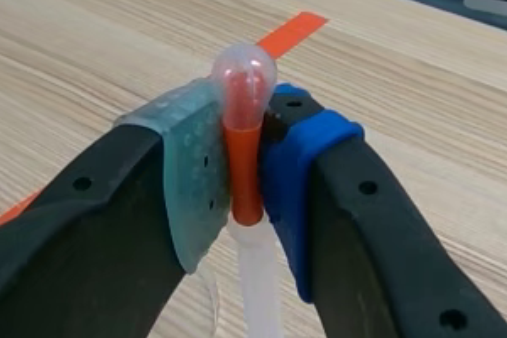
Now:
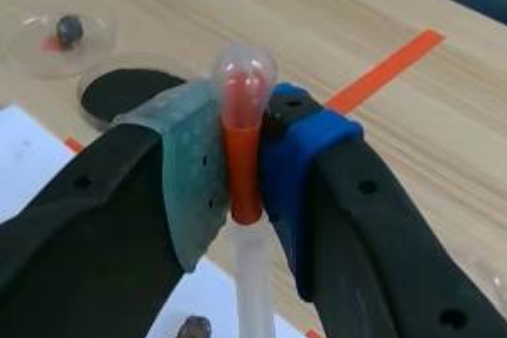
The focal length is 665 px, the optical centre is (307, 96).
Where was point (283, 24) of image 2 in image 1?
[89, 19]
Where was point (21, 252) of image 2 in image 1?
on the gripper
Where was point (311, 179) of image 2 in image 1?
on the gripper
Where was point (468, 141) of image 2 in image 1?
hidden
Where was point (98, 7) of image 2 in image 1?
out of view
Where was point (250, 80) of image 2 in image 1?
moved
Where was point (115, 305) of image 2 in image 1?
on the gripper
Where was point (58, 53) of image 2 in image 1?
out of view
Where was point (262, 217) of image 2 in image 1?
on the gripper
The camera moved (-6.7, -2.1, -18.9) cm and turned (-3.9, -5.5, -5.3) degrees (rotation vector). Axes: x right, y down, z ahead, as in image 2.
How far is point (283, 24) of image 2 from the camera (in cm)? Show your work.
Same point in image 1: (89, 19)
Lens distortion: small
Corrected for the turn = (89, 19) rotated by (3.9, 5.5, 5.3) degrees = (166, -41)
Parallax in x = 166 - 283 = -117 px
Pixels from centre = 166 - 307 = -141 px
Depth = (focal length · move right - pixels from centre · move ahead) / parallax = (665 · (-6.7) - (-141) · (-18.9)) / (-117) = (-4455.5 - 2664.9) / (-117) = -7120.4 / (-117) = 60.9 cm
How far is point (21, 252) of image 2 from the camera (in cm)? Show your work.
Same point in image 1: it moves with the camera, so can't triangulate
Depth by eye ≈ 7.2 cm
